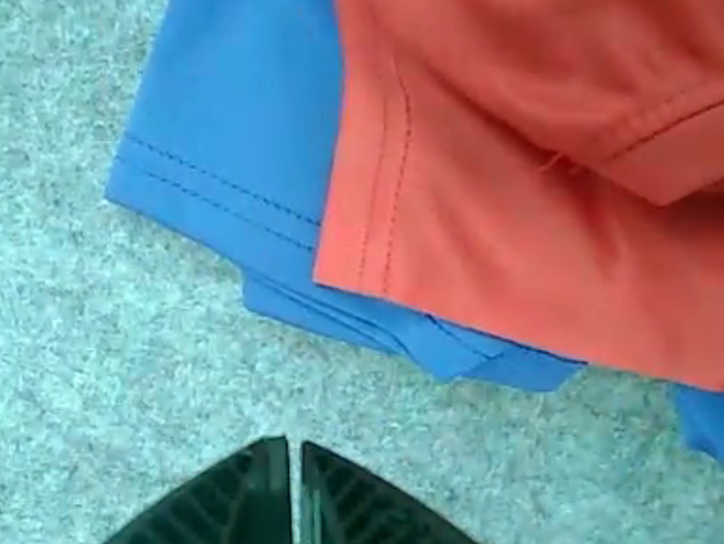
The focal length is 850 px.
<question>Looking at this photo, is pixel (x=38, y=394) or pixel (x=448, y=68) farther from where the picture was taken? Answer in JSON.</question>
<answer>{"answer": "pixel (x=38, y=394)"}</answer>
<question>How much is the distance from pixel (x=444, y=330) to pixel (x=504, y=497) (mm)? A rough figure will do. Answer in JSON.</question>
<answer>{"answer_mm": 63}</answer>
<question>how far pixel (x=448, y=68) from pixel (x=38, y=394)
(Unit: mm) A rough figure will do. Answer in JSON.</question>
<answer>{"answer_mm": 139}</answer>
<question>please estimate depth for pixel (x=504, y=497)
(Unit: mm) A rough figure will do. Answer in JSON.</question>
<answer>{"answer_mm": 227}</answer>
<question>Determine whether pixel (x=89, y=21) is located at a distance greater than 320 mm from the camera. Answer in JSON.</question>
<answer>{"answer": false}</answer>
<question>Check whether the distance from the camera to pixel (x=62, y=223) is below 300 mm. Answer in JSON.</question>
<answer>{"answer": true}</answer>
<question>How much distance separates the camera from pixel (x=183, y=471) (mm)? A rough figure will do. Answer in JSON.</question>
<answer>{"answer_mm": 228}</answer>
